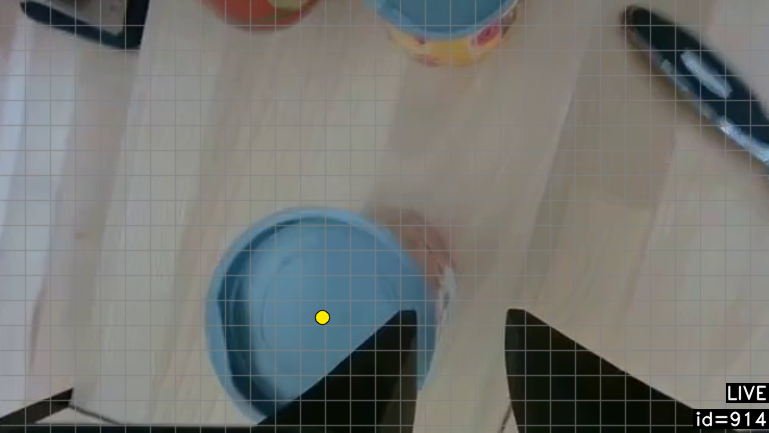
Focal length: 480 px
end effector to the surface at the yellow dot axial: 21 mm.
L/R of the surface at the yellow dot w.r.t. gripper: Left.
